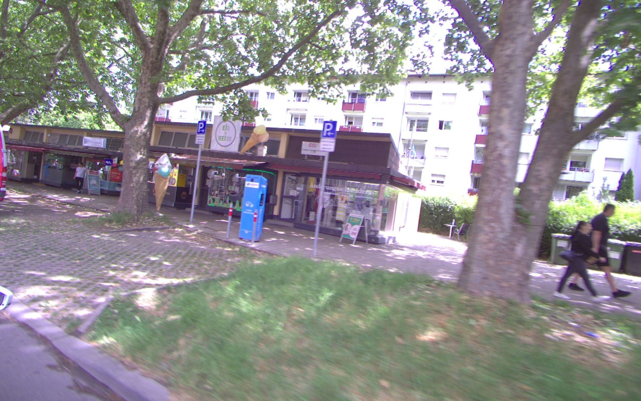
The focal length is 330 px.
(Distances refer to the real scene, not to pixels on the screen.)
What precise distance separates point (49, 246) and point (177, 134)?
38.3ft

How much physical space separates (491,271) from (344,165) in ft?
26.7

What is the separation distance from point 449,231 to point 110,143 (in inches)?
893

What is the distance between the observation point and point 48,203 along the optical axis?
554 inches

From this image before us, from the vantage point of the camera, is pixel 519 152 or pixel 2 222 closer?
pixel 519 152

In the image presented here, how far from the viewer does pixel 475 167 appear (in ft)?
108

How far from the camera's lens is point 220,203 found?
14.7 metres

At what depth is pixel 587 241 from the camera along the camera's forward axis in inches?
245

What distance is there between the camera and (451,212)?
67.0ft

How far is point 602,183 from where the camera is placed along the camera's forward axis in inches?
1154

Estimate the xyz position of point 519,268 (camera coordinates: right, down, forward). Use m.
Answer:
(2.59, 0.74, 4.32)

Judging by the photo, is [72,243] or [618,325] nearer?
[618,325]

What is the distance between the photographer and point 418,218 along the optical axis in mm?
18062

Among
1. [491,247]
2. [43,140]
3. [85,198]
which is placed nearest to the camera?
[491,247]

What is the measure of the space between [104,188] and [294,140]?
13.5 m

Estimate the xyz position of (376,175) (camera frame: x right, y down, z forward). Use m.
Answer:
(1.91, -1.15, 11.59)

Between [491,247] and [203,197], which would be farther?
[203,197]

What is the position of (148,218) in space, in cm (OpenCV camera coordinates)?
(-539, 26, 1025)

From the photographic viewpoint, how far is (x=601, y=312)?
5208mm

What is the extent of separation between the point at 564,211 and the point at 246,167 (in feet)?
42.6

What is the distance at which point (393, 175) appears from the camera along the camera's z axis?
1157 cm

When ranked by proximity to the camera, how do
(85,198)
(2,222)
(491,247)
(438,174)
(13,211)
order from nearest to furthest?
(491,247)
(2,222)
(13,211)
(85,198)
(438,174)

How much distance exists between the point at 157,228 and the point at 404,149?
31.0 m
